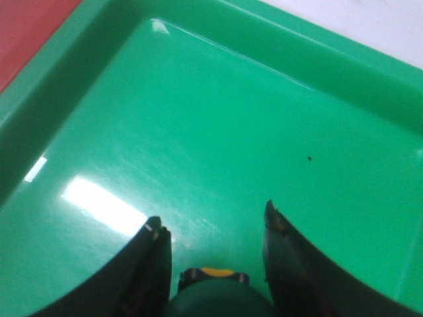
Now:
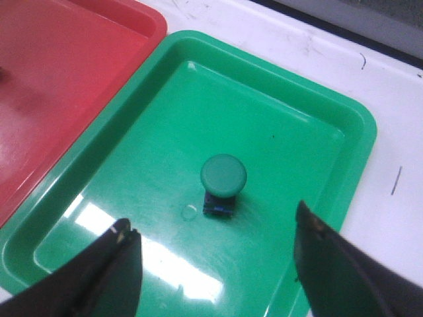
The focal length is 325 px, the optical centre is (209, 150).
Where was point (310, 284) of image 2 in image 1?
on the gripper
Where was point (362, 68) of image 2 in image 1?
out of view
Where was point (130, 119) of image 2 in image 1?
[43, 136]
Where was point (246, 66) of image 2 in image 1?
[259, 26]
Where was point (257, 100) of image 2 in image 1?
[278, 88]
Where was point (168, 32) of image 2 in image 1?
out of view
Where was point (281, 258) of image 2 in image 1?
out of view
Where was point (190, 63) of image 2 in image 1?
[155, 22]
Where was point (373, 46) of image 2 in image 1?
out of view
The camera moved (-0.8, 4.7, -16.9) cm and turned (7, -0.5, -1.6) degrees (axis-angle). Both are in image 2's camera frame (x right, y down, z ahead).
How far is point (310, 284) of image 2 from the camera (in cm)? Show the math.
Same point in image 1: it moves with the camera, so can't triangulate
Depth by eye ≈ 10.0 cm
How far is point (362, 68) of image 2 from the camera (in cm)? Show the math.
Same point in image 1: out of view, so can't triangulate
Depth by eye ≈ 41.8 cm
